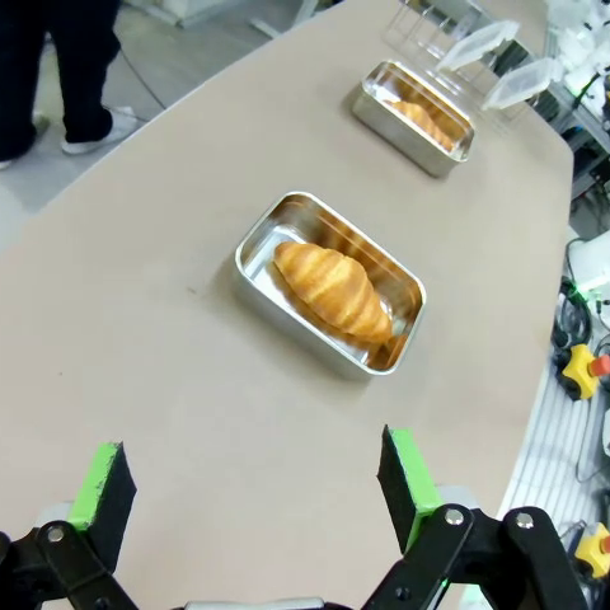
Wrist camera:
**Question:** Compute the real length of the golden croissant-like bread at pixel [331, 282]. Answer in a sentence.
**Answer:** It's 0.138 m long.

